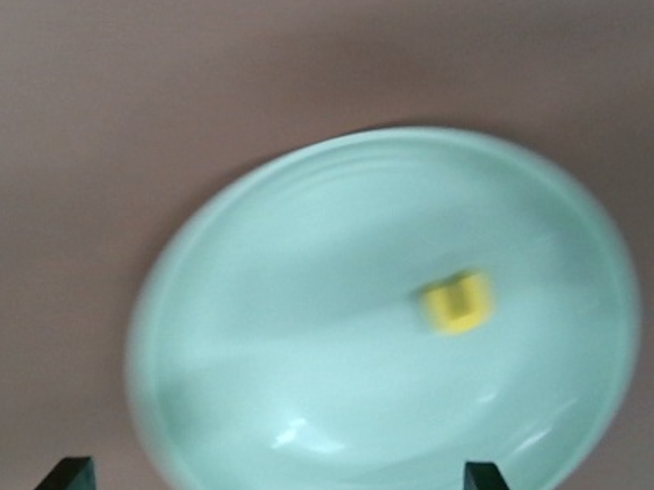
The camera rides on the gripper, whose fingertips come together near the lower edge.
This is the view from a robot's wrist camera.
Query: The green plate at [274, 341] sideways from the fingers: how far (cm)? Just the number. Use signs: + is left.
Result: 1.0
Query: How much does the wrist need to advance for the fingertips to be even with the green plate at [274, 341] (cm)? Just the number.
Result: 10.1
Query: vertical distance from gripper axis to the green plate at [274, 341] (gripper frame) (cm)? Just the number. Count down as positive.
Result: -0.8
